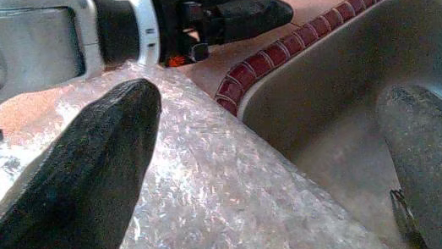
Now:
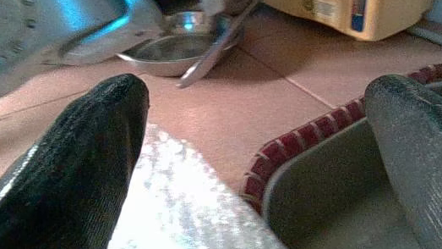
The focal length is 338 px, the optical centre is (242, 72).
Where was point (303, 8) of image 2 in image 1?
out of view
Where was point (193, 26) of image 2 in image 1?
out of view
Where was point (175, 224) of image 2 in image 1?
hidden
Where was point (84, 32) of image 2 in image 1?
moved
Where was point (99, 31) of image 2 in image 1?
moved
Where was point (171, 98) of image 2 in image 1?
hidden
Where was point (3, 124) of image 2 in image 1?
out of view
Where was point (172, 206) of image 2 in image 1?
hidden
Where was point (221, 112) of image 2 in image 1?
hidden
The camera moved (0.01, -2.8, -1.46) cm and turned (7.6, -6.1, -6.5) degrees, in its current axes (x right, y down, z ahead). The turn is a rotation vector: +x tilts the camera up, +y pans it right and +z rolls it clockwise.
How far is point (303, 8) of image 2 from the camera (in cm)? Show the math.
Match in image 1: out of view, so can't triangulate
Estimated depth ~ 45.5 cm
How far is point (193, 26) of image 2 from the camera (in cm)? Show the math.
Match in image 1: out of view, so can't triangulate
Estimated depth ~ 46.7 cm
